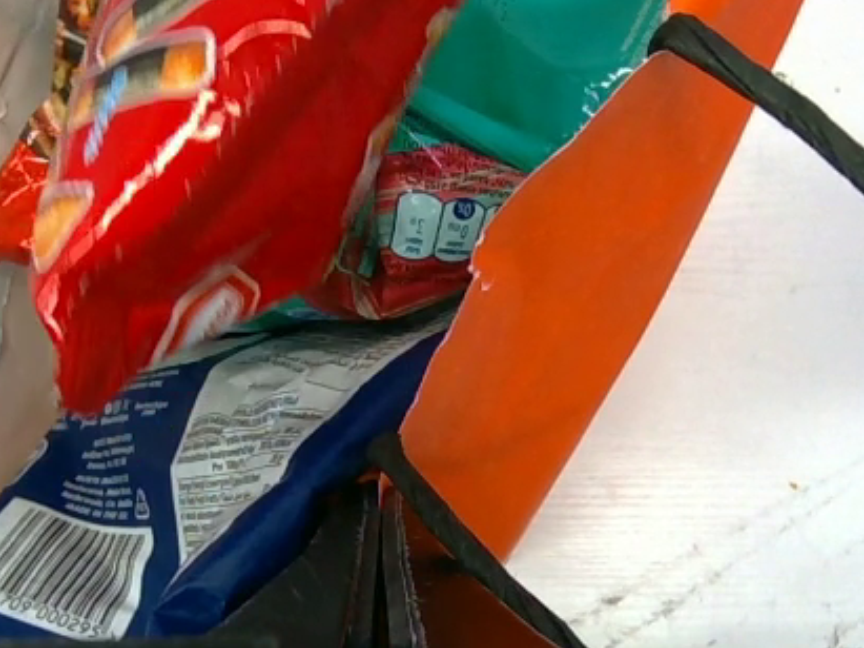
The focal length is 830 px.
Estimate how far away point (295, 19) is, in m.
0.10
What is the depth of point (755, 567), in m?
0.38
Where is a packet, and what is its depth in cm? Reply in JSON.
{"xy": [272, 17], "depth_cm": 9.5}
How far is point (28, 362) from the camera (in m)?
0.20
